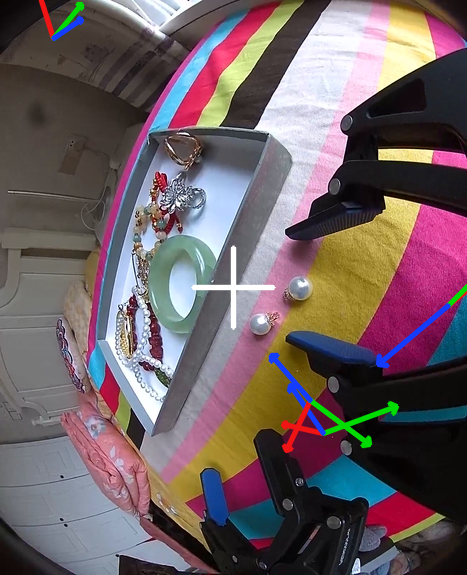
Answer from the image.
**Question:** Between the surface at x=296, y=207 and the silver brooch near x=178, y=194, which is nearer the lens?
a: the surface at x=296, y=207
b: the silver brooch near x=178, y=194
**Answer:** a

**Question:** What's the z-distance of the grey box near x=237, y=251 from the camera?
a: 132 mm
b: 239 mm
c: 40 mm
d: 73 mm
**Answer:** a

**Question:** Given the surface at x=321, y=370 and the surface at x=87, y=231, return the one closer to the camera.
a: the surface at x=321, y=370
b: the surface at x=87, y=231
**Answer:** a

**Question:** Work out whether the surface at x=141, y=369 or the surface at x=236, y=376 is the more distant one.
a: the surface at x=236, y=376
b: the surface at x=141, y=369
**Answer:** b

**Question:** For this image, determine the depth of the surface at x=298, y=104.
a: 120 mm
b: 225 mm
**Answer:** a

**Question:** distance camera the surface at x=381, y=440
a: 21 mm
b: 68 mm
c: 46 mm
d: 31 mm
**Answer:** c

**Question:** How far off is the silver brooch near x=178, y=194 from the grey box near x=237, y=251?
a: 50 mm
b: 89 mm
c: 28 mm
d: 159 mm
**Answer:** b

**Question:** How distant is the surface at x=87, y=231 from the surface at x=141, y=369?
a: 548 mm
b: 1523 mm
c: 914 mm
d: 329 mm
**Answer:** c

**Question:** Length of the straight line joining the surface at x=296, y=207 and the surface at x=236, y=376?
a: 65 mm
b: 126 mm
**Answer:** b

